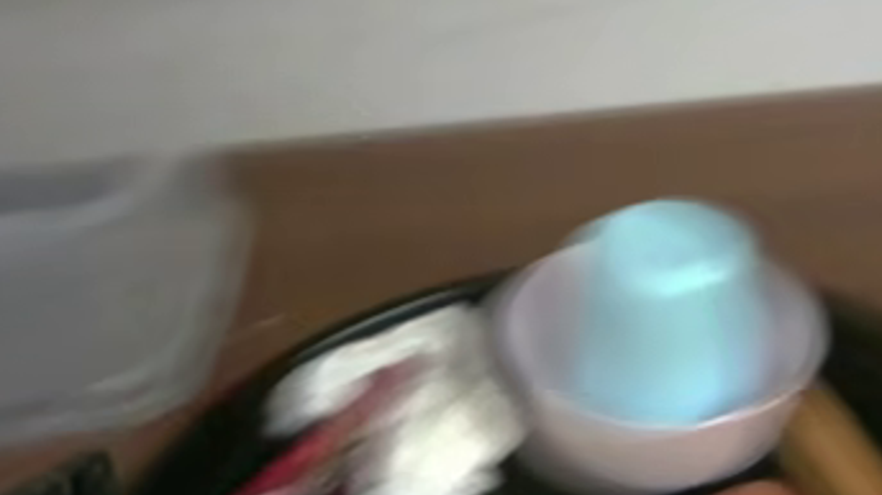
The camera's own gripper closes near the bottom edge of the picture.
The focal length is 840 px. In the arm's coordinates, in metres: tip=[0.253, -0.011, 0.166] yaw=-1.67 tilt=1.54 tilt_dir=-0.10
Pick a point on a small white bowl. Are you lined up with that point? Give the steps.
Small white bowl: at (616, 460)
Spot straight below the gripper: below the picture
Error right in the picture ≈ 0.021 m
Error up in the picture ≈ 0.151 m
Picture right, in the arm's axes = (cos(yaw), sin(yaw)) = (cos(-1.67), sin(-1.67)) = (-0.099, -0.995)
Picture up, in the arm's axes = (-sin(yaw), cos(yaw)) = (0.995, -0.099)
Move = error right × picture right + error up × picture up = 0.021 × (-0.099, -0.995) + 0.151 × (0.995, -0.099) = (0.148, -0.036) m
New position = tip + move = (0.253, -0.011) + (0.148, -0.036) = (0.401, -0.047) m
Distance to move = √(0.148² + (-0.036)²) = 0.152 m
Lined up (within 0.02 m)? 0.152 ≥ 0.02, so no
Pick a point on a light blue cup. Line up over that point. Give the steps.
Light blue cup: at (673, 301)
Spot straight below the gripper: below the picture
Error right in the picture ≈ 0.041 m
Error up in the picture ≈ 0.162 m
Picture right, in the arm's axes = (cos(yaw), sin(yaw)) = (cos(-1.67), sin(-1.67)) = (-0.099, -0.995)
Picture up, in the arm's axes = (-sin(yaw), cos(yaw)) = (0.995, -0.099)
Move = error right × picture right + error up × picture up = 0.041 × (-0.099, -0.995) + 0.162 × (0.995, -0.099) = (0.157, -0.057) m
New position = tip + move = (0.253, -0.011) + (0.157, -0.057) = (0.410, -0.068) m
Distance to move = √(0.157² + (-0.057)²) = 0.167 m
Already lined up (within 0.02 m)? 0.167 ≥ 0.02, so no
